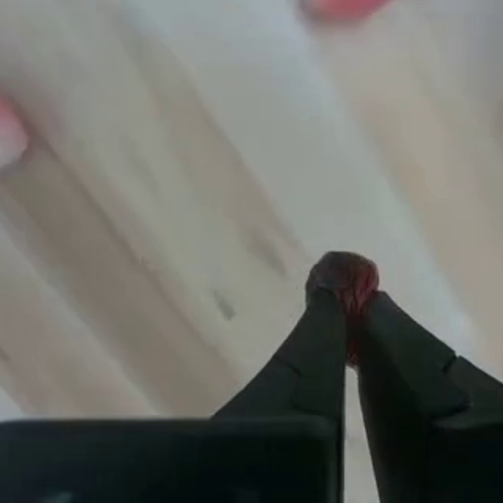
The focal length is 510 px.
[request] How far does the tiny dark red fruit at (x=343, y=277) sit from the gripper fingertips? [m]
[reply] 0.007 m
